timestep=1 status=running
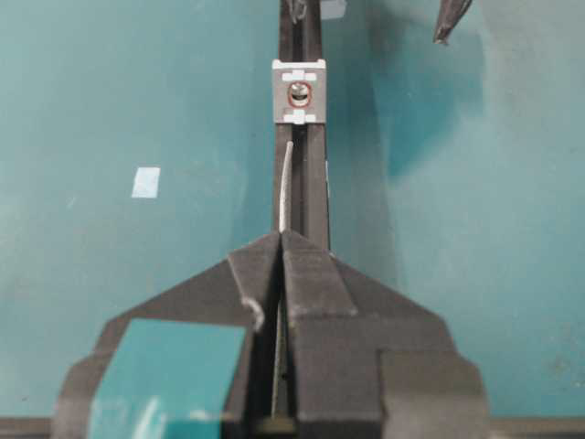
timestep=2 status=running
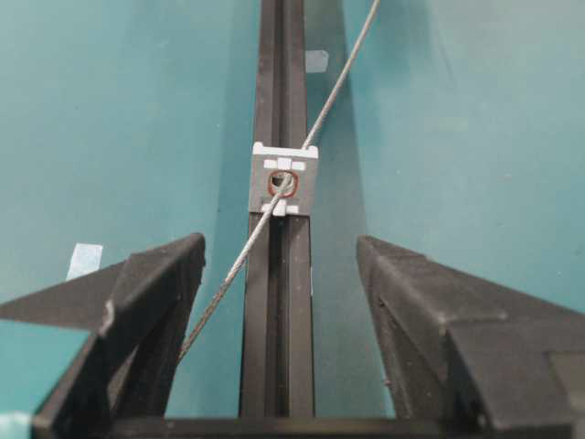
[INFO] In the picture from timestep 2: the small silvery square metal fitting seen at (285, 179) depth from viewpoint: 17.7 centimetres.
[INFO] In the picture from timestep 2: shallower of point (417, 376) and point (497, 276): Point (417, 376).
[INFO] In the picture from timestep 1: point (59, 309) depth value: 22.5 centimetres.
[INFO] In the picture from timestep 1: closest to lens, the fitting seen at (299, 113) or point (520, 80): The fitting seen at (299, 113).
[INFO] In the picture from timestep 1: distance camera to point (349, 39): 32.4 centimetres.
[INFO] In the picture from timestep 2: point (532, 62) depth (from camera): 32.1 centimetres.
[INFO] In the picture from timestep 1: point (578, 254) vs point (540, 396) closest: Point (540, 396).
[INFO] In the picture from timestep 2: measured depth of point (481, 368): 7.3 centimetres.
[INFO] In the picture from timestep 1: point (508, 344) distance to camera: 21.4 centimetres.
